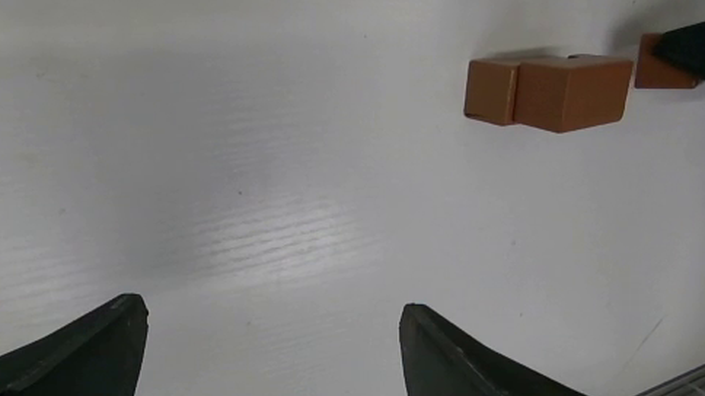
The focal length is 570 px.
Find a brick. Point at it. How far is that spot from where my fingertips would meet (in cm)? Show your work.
Where the fingertips would meet: pixel (269, 311), depth ≈ 14.9 cm
Brick: pixel (565, 95), depth ≈ 25.9 cm
Forward = object depth − fingertip depth = 25.9 − 14.9 = 11.0 cm
Right of the fingertips ≈ 13.0 cm
Down from the fingertips ≈ -8.6 cm
Straight-line distance = √(forward² + right² + down²) = √(11.0² + 13.0² + (-8.6)²) = 19.1 cm
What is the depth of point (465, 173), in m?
0.328
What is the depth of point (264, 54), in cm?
24.8
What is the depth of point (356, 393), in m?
0.354
